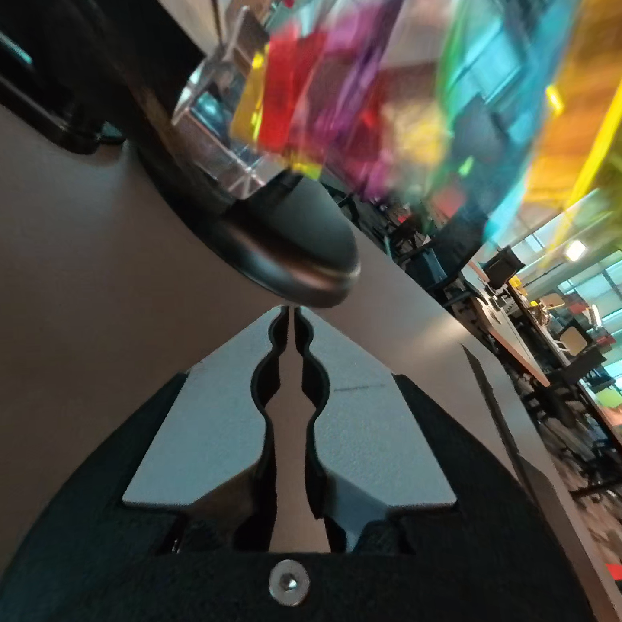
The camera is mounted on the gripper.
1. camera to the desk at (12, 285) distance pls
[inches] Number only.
5.3
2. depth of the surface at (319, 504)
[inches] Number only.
2.9
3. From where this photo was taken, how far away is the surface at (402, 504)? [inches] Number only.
2.4
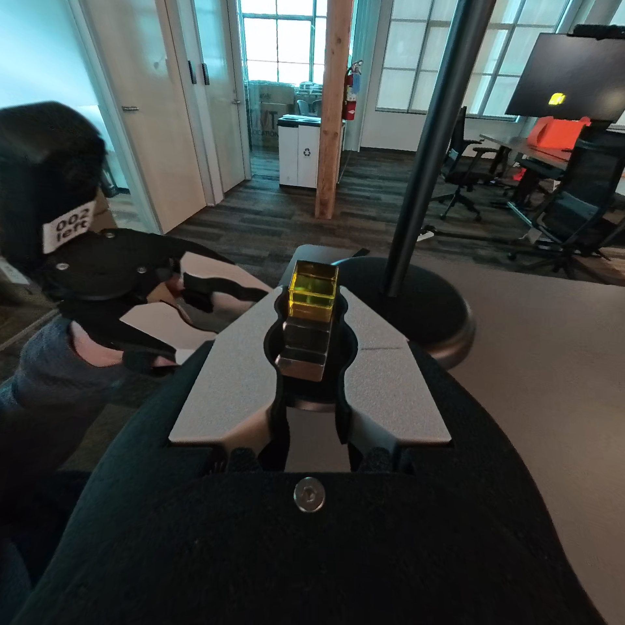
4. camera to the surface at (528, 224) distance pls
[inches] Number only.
120.2
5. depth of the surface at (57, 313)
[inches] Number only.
59.9
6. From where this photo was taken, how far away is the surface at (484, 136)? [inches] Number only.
152.9
